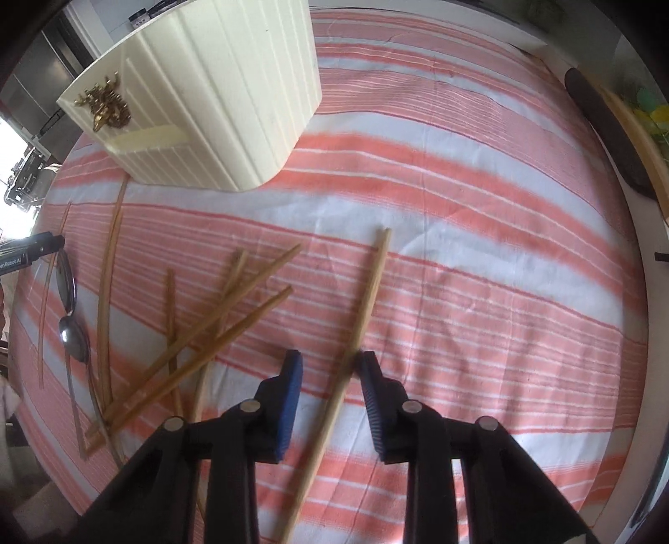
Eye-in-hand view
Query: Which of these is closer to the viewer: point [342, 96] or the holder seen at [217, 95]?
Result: The holder seen at [217, 95] is closest.
